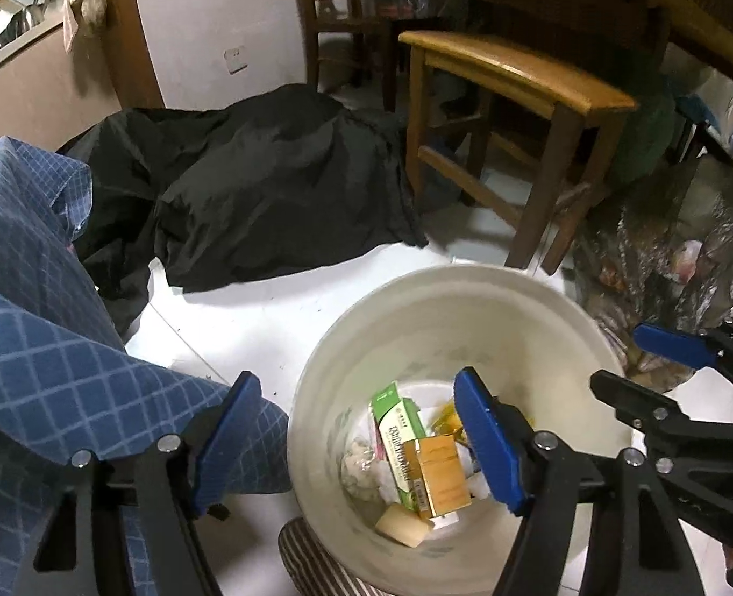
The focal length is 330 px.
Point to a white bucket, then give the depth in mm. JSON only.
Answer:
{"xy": [388, 326], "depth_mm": 280}

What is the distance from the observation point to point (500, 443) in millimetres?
79

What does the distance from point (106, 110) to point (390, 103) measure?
1.066 meters

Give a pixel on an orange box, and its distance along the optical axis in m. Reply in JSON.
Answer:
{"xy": [445, 472], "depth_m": 0.301}

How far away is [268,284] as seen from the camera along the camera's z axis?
68.0cm

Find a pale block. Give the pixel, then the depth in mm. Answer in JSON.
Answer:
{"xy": [401, 526], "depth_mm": 271}

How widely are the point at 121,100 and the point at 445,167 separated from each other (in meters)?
1.154

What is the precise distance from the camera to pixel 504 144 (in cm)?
62.1

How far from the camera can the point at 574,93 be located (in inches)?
10.52

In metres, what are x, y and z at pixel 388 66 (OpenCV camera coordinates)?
(0.080, -0.788, 0.923)

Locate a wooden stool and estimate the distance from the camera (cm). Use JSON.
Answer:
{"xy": [521, 70], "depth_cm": 30.2}

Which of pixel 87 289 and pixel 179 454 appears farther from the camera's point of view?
pixel 87 289

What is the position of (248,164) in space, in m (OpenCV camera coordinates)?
(-0.237, -0.267, 0.594)

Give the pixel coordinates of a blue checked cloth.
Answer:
(6, 326)

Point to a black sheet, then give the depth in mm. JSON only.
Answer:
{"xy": [259, 197], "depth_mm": 581}

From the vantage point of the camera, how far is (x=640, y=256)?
0.469 m

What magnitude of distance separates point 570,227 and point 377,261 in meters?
0.424

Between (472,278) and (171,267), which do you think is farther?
(171,267)

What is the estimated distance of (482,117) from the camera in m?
0.610

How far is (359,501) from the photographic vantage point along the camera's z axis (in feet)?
1.030

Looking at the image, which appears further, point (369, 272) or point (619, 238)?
point (369, 272)

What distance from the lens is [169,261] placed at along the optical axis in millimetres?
621

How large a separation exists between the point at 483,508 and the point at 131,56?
4.265 ft
